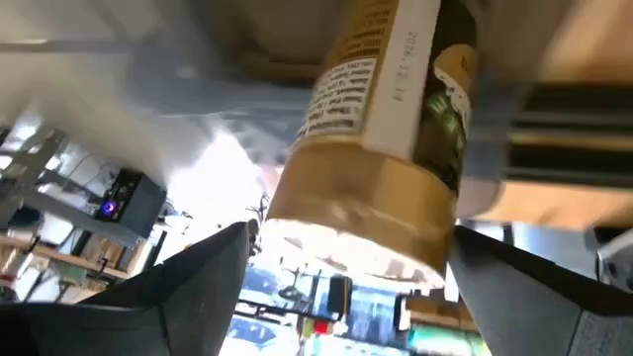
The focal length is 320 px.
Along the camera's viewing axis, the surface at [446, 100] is 0.102m out.
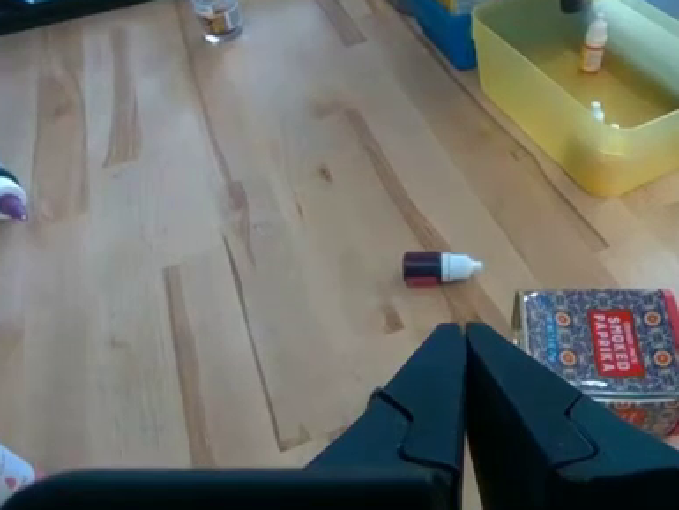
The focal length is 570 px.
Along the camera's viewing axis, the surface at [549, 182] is 0.399m out.
